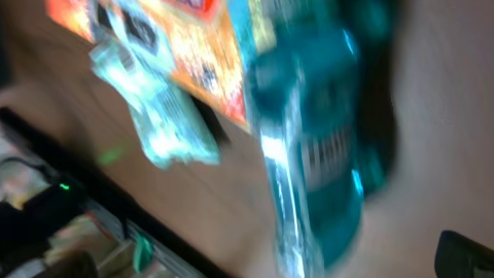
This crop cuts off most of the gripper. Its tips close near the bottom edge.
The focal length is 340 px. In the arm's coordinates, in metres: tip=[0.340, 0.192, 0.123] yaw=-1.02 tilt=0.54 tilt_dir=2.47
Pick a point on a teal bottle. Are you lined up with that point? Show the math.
Teal bottle: at (312, 157)
Spot straight below the gripper: (355, 117)
Error right in the picture ~ -0.011 m
Error up in the picture ~ -0.012 m
Picture right, in the arm's axes = (cos(yaw), sin(yaw)) = (cos(-1.02), sin(-1.02)) = (0.523, -0.852)
Picture up, in the arm's axes = (-sin(yaw), cos(yaw)) = (0.852, 0.523)
Move = error right * picture right + error up * picture up = -0.011 * (0.523, -0.852) + (-0.012) * (0.852, 0.523) = (-0.016, 0.003) m
New position = tip + move = (0.340, 0.192) + (-0.016, 0.003) = (0.324, 0.195) m
Length of the move = sqrt((-0.016)**2 + 0.003**2) = 0.016 m
Lined up (within 0.02 m)? 0.016 < 0.02, so yes
